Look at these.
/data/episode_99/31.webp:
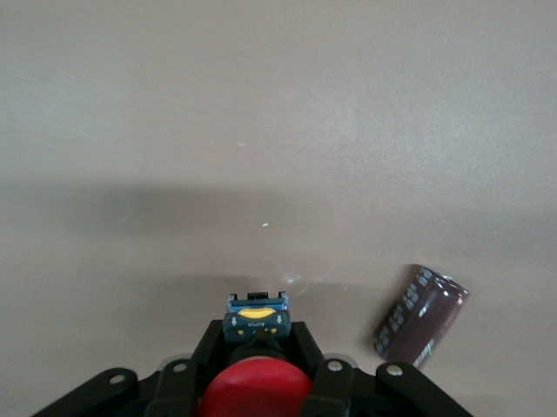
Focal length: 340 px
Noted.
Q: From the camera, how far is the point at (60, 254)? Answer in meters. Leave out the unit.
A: 0.21
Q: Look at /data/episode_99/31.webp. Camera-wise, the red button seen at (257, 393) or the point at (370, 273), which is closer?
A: red button seen at (257, 393)
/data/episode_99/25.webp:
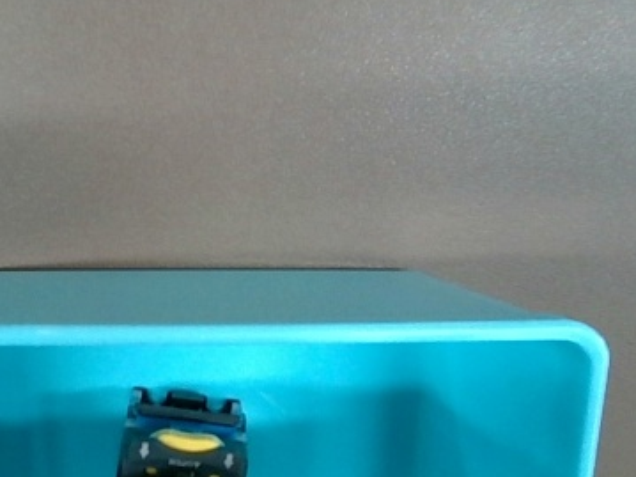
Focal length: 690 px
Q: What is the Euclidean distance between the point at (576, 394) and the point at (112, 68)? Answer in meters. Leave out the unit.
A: 0.12
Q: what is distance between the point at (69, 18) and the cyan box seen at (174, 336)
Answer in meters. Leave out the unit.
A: 0.09
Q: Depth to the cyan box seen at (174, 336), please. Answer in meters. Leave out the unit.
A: 0.11
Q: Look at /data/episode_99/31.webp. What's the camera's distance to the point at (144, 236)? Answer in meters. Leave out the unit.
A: 0.21
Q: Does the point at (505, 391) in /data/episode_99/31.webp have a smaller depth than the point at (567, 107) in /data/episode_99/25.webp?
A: No
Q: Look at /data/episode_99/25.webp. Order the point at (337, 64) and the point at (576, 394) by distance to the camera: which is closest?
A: point at (576, 394)
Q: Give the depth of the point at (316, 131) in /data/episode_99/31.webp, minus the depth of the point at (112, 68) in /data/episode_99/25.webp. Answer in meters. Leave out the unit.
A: 0.04
